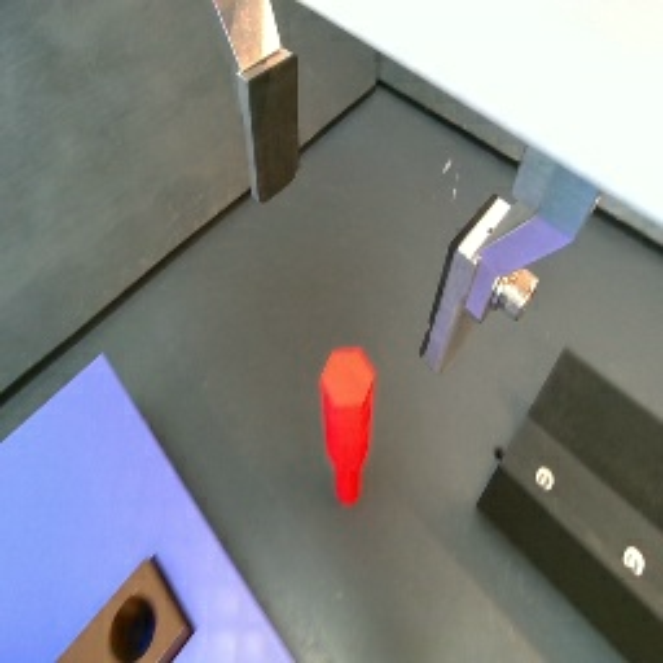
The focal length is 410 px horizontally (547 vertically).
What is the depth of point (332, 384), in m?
0.168
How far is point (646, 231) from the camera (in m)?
0.323
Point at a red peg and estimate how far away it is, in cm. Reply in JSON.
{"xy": [348, 376], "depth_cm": 16.9}
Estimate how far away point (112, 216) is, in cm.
31.6
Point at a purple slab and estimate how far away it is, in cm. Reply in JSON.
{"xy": [89, 493], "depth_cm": 20.0}
